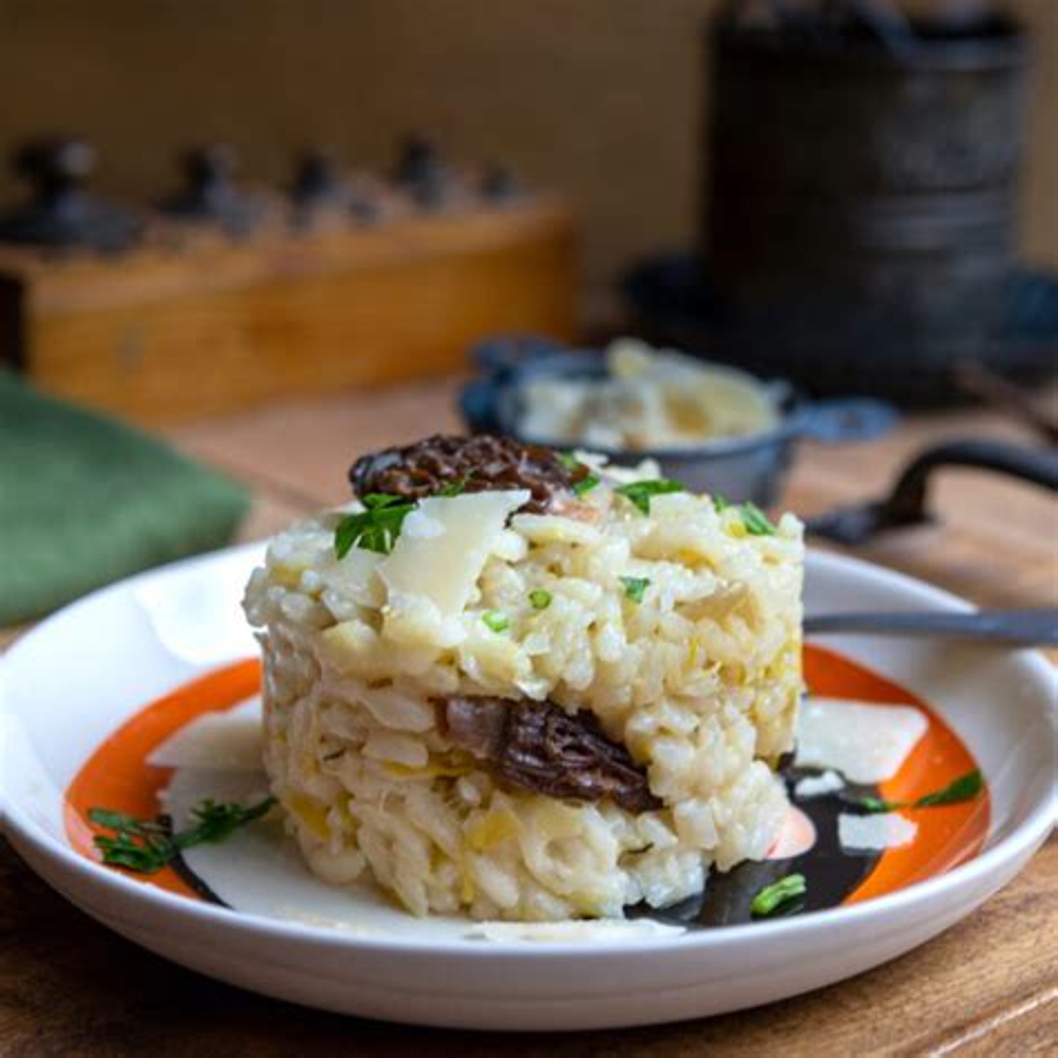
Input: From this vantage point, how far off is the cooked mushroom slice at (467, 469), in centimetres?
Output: 54.1 cm
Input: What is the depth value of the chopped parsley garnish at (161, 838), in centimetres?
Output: 53.1 cm
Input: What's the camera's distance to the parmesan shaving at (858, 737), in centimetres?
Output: 58.2 cm
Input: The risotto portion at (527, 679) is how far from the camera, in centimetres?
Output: 50.2 cm
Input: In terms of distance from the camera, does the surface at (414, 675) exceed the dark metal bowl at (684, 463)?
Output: no
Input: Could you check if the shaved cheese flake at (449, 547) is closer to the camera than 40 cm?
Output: no
